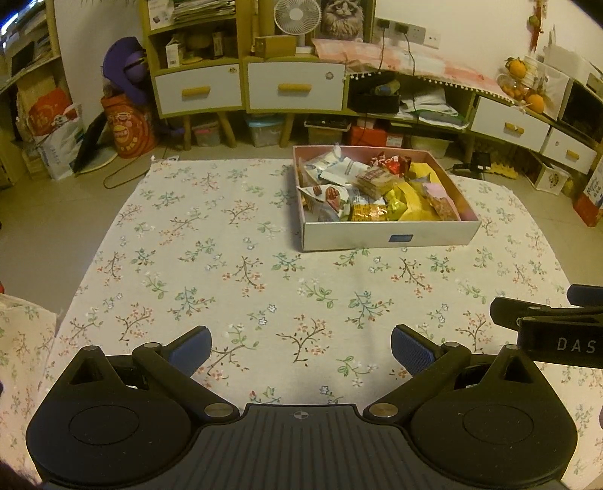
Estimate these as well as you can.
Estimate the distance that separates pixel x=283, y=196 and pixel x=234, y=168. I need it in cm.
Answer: around 12.7 cm
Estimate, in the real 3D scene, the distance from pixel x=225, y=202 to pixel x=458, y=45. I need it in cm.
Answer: around 135.9 cm
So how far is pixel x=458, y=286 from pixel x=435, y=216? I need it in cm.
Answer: around 9.8 cm
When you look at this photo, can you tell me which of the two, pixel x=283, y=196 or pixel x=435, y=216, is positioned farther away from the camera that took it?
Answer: pixel x=283, y=196
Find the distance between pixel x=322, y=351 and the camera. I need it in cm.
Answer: around 27.1 cm
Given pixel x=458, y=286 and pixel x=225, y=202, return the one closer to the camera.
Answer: pixel x=458, y=286
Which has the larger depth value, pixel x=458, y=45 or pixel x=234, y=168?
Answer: pixel x=458, y=45
